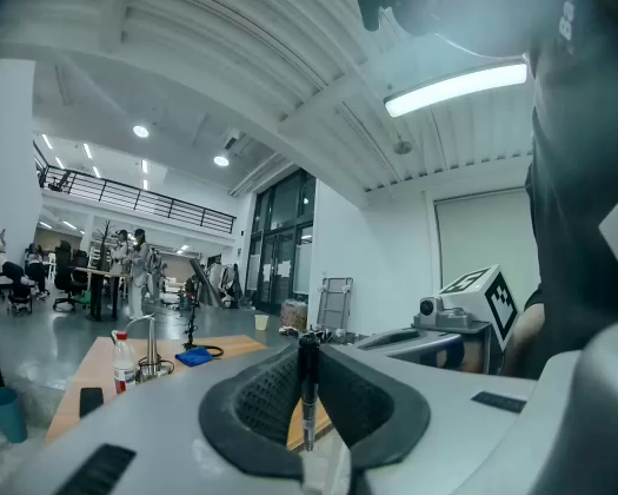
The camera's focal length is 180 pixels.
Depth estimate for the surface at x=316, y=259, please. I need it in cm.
Its depth is about 360.7 cm.
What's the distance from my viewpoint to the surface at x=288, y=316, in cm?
About 353.1 cm from the camera.
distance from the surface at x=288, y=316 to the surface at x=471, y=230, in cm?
About 359.9 cm apart.
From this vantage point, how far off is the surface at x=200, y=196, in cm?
530.8 cm or so.
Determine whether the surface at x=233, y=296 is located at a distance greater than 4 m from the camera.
Yes
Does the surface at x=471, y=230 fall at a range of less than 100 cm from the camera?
No
